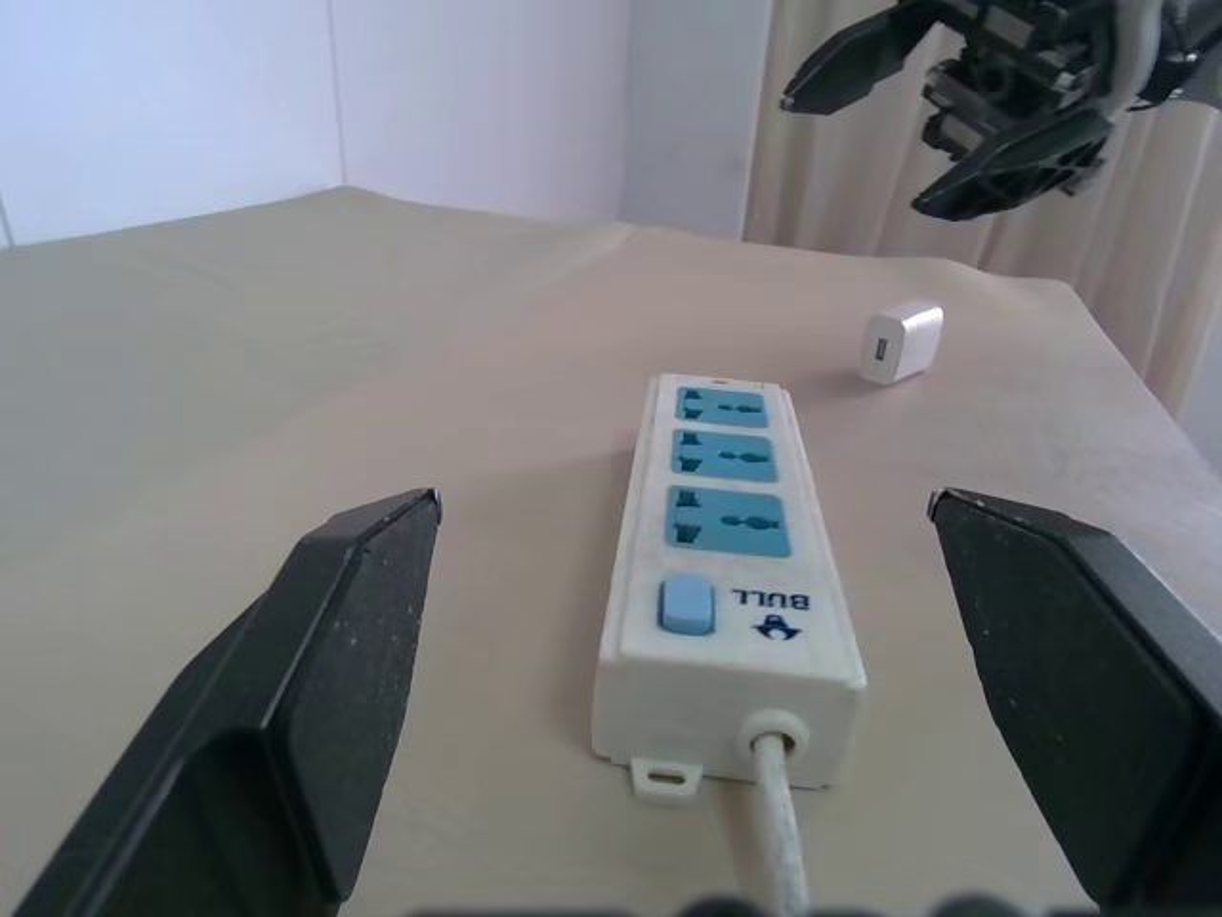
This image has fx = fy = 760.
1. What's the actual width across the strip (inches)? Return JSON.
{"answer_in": 2.2}
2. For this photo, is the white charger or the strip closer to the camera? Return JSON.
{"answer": "strip"}
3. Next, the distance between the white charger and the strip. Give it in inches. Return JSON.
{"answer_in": 10.0}
